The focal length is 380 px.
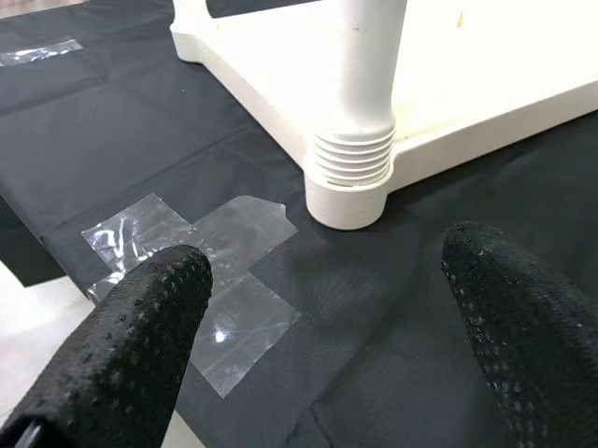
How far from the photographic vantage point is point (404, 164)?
234 millimetres

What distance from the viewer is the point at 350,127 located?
18.5 centimetres

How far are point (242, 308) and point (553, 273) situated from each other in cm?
14.3

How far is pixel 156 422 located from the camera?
0.069 metres

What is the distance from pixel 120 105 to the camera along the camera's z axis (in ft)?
1.150

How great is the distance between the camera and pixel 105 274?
207mm

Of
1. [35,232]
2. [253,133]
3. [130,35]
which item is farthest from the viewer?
[130,35]

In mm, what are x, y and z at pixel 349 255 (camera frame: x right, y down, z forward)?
(26, 20, 211)

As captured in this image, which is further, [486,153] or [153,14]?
[153,14]

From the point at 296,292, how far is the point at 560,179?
0.199 m

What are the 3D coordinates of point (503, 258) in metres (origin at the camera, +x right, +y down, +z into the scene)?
(0.041, 0.008, 0.078)

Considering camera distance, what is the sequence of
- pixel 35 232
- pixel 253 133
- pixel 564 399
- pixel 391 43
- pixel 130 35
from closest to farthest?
pixel 564 399, pixel 391 43, pixel 35 232, pixel 253 133, pixel 130 35

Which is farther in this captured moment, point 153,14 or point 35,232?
point 153,14

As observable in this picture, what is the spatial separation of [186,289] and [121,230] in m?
0.170

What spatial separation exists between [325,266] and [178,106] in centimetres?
22.4

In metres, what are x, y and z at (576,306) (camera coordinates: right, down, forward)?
(0.046, 0.015, 0.063)

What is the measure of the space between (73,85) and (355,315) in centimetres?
37.2

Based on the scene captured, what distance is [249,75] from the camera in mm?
318

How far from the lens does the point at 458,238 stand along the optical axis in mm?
93

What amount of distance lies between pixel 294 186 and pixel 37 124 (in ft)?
0.790

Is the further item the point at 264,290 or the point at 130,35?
the point at 130,35

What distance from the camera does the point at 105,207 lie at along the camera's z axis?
0.810 feet

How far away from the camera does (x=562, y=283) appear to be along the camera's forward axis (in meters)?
0.069
